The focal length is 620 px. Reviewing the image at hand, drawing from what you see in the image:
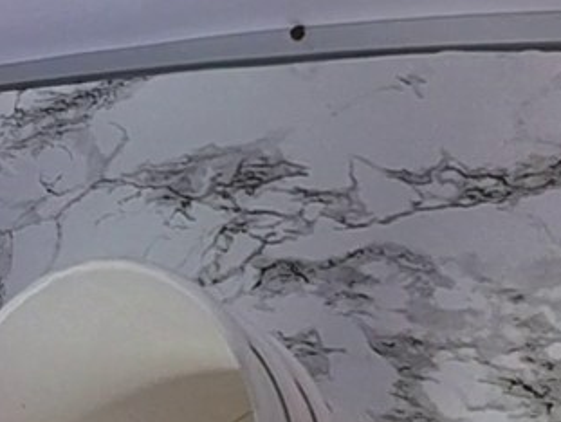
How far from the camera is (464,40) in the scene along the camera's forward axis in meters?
0.300

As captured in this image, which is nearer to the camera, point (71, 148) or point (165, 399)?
point (165, 399)

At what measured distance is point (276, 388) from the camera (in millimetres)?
114

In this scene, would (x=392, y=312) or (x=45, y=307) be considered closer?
(x=45, y=307)

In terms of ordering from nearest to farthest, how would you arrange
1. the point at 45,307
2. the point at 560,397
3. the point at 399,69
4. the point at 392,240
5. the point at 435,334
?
the point at 45,307
the point at 560,397
the point at 435,334
the point at 392,240
the point at 399,69

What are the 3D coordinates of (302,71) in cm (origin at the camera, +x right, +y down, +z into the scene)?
(1.2, -7.4, 32.5)

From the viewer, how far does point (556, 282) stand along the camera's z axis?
0.225m

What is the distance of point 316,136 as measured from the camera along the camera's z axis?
303mm

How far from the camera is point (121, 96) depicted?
37.9 cm

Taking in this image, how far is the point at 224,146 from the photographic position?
32.5cm

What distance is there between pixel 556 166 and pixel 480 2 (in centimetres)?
10.6

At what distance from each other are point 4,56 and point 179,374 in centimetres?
41.2

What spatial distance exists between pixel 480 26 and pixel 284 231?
0.145 meters

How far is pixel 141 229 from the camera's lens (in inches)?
12.78

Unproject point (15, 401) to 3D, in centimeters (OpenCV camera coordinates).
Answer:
(-6.5, 4.8, 14.0)

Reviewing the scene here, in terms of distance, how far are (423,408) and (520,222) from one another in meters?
0.083

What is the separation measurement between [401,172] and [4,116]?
1.010 feet

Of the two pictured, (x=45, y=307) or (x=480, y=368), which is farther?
(x=480, y=368)

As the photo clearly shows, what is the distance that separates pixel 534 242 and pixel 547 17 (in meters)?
0.123

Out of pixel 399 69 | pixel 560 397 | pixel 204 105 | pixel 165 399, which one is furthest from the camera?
pixel 204 105

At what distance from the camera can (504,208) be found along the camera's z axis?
0.810 ft

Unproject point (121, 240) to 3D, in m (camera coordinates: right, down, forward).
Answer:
(-0.085, 0.016, 0.327)

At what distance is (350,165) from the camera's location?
28.8 cm
